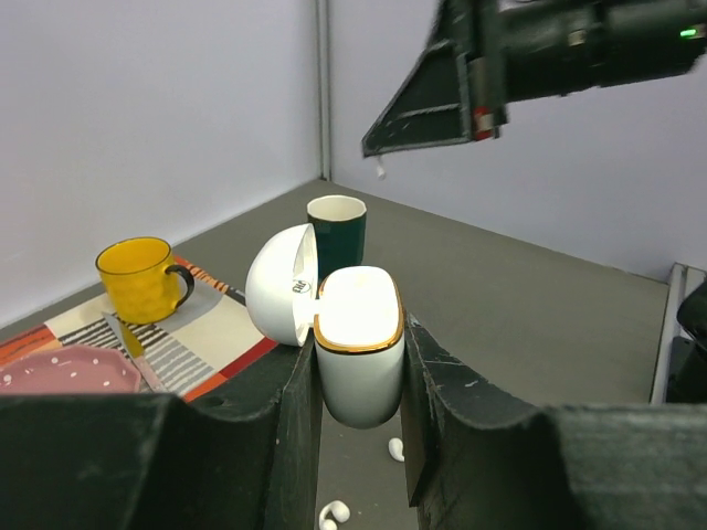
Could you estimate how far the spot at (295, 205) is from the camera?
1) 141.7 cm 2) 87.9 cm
2)
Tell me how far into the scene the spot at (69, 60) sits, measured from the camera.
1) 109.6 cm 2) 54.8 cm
2)
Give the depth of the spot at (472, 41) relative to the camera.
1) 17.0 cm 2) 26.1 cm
2)
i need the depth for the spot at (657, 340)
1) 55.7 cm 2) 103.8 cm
1)
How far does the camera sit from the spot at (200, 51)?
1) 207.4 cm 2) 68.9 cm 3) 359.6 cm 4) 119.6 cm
2)
